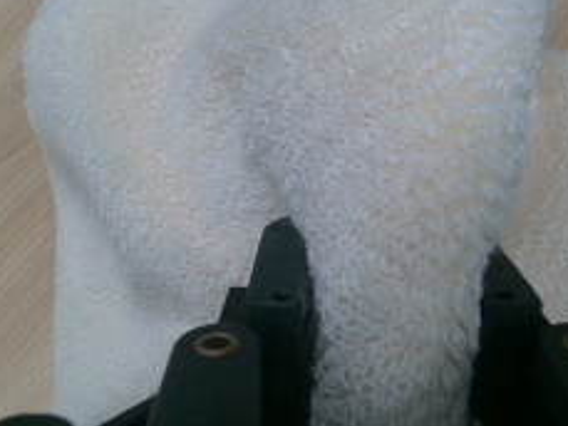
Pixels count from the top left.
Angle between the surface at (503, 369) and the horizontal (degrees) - 25 degrees
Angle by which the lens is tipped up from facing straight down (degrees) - 15 degrees
